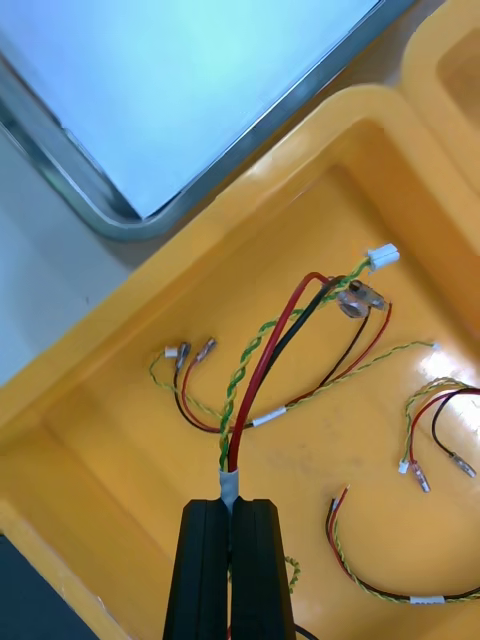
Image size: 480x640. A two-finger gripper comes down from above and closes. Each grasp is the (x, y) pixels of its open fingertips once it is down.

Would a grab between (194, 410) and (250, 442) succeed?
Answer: No

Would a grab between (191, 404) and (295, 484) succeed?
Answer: No

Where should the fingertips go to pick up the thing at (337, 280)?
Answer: [[249, 317], [304, 349]]

